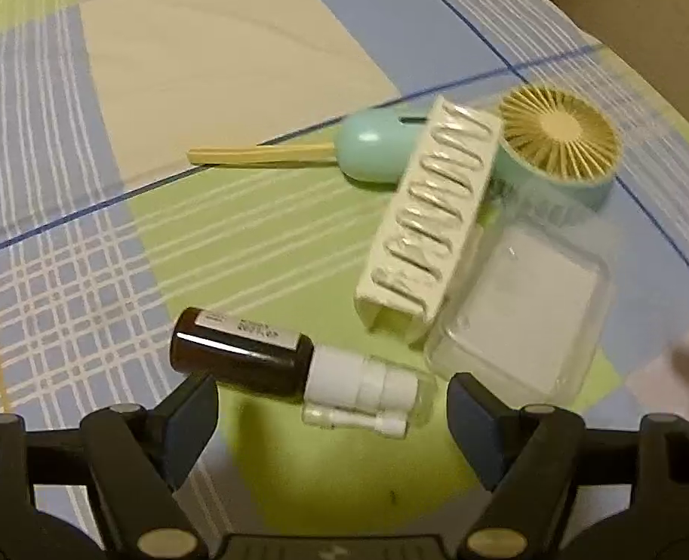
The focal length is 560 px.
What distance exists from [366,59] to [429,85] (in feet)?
0.121

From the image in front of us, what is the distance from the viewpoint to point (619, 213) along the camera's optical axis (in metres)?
0.246

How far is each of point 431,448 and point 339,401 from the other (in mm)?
37

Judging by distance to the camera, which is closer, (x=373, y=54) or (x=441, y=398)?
(x=441, y=398)

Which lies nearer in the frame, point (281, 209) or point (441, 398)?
point (441, 398)

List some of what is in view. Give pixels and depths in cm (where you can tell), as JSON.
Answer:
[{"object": "clear plastic case", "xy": [528, 310]}, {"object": "wooden stick", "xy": [287, 151], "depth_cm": 23.9}, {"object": "teal mini fan", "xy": [559, 143], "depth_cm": 21.9}, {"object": "cream ridged box", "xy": [426, 218], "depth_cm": 18.3}, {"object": "white cap", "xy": [350, 380], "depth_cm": 17.9}]

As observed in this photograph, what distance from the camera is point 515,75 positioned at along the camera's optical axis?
0.948ft

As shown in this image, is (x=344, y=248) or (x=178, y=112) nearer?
(x=344, y=248)

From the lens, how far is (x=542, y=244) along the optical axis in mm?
231

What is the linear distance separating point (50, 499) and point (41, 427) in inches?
1.08

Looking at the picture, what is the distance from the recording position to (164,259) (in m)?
0.215

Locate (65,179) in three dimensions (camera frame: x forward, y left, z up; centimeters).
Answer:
(23.0, 12.6, 4.4)

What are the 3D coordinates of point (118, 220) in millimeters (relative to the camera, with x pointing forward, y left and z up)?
(222, 94, 24)

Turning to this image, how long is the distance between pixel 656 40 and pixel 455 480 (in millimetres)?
787

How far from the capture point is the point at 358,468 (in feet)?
0.596

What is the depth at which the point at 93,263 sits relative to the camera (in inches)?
8.32

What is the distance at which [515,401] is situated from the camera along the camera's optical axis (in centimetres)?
19.4

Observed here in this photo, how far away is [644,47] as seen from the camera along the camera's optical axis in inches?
28.25
